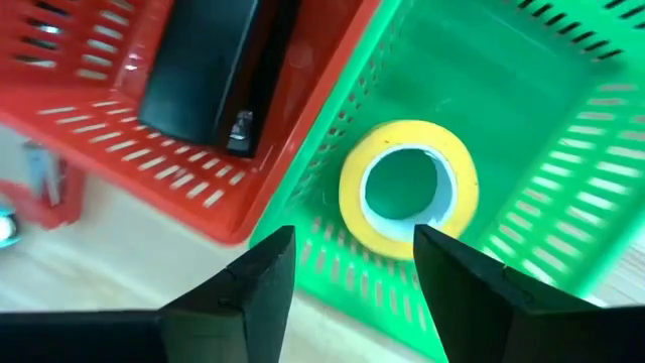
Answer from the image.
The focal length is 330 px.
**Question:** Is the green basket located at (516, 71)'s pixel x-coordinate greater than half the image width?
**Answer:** yes

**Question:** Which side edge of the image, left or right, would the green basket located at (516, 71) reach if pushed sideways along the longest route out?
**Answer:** left

